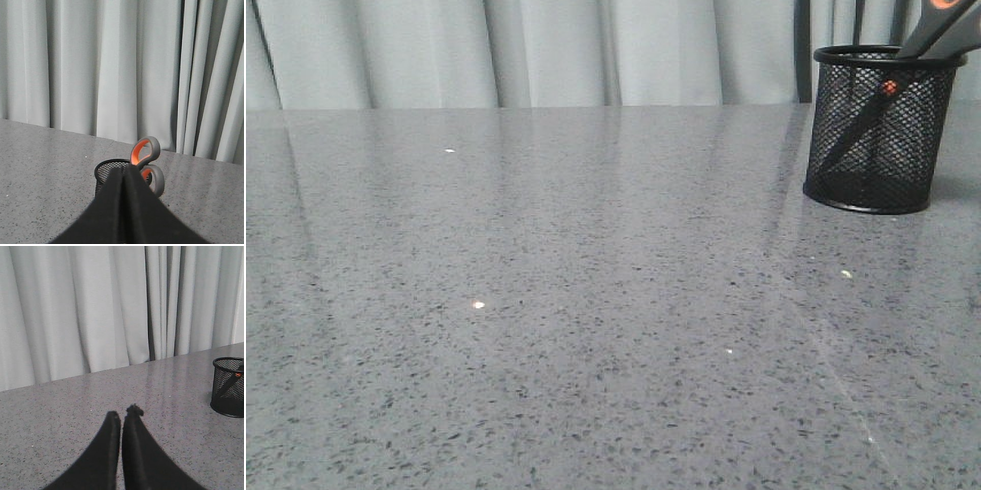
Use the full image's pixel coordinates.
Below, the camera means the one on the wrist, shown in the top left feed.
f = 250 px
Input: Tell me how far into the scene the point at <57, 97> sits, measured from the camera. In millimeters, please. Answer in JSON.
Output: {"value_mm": 784}
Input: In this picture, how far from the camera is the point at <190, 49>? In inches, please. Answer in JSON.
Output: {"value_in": 25.9}
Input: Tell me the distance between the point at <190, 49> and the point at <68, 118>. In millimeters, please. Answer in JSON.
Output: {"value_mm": 407}
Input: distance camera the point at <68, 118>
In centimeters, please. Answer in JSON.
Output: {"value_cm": 77.2}
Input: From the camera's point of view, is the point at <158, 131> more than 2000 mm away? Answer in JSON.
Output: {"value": false}
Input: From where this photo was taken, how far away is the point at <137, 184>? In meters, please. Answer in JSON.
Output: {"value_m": 0.094}
